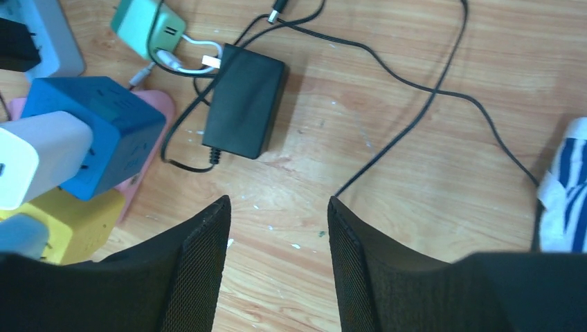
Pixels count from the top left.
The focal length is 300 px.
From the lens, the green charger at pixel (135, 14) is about 0.22 m away.
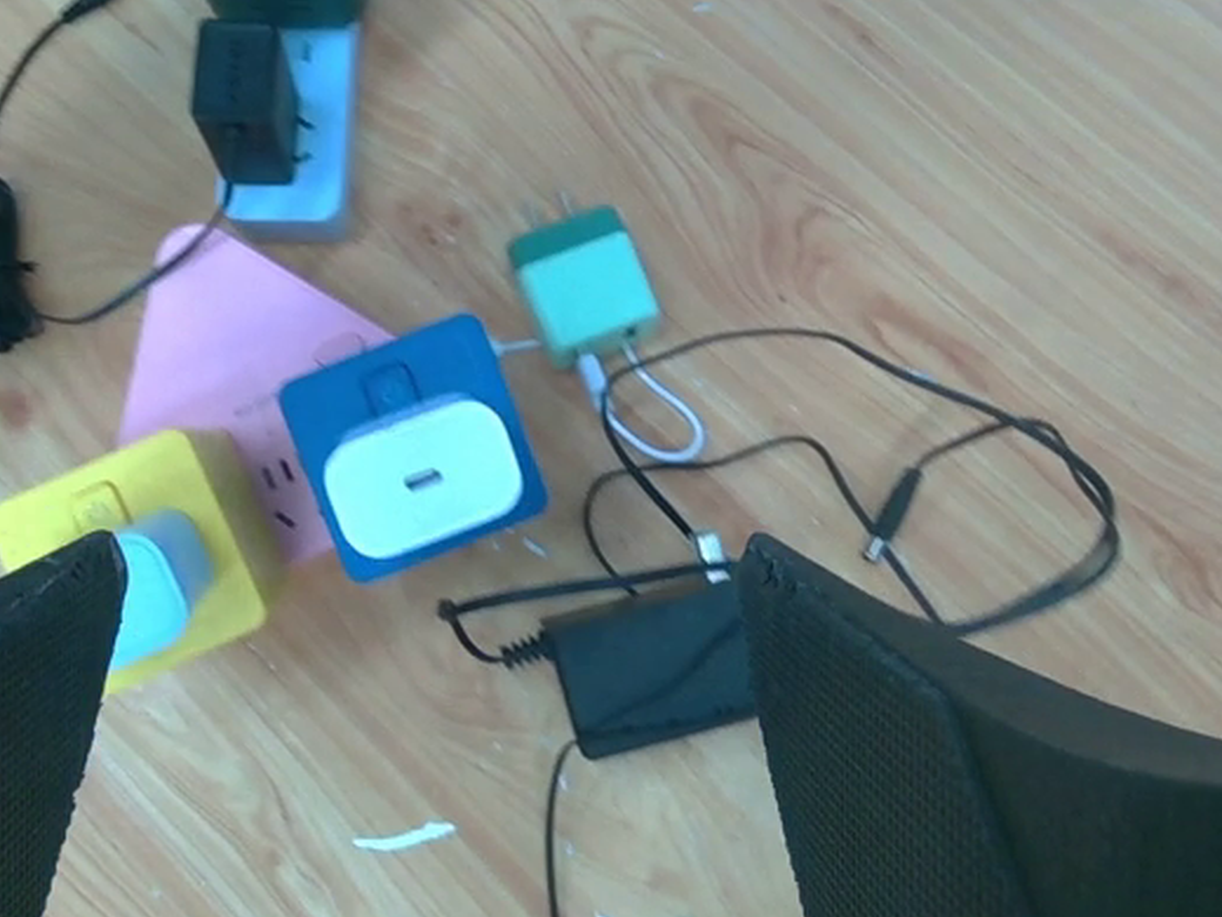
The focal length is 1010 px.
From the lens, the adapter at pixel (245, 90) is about 0.31 m away.
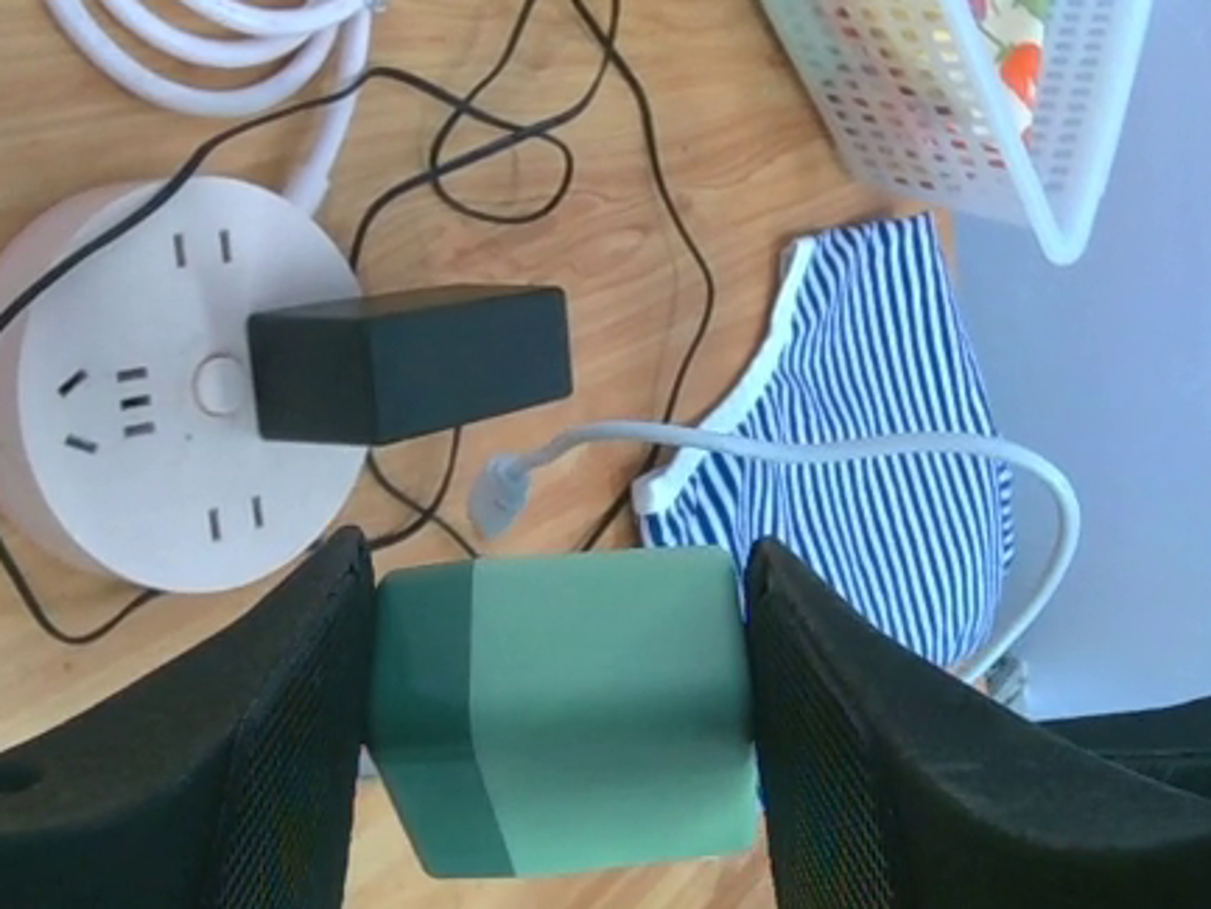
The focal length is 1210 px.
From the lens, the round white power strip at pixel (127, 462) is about 0.27 m away.
